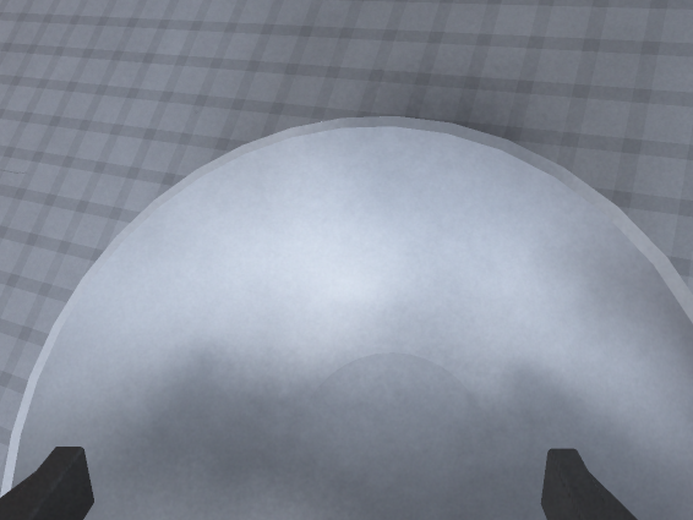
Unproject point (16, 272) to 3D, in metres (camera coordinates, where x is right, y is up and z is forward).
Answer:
(-0.149, -0.006, 0.257)

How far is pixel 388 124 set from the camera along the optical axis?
0.140 meters

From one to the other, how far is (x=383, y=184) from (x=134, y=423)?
10.4cm

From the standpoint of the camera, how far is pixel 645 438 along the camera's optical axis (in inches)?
5.05

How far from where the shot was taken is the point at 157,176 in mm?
250

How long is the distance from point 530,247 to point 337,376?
0.260ft

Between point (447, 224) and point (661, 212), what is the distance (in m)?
0.074

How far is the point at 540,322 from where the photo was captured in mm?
157

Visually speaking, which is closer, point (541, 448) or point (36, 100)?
point (541, 448)

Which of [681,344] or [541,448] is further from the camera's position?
[541,448]

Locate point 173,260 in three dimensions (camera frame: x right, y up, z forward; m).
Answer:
(-0.051, 0.000, 0.168)

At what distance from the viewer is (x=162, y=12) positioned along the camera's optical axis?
28.5 cm

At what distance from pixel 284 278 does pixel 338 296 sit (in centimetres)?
1.9

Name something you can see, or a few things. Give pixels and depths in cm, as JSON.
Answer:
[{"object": "bowl", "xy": [385, 360], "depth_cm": 18.7}]

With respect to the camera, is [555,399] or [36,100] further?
[36,100]

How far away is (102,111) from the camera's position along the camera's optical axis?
27.5cm

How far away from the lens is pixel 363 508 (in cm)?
17.3

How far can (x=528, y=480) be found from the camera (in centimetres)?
15.9
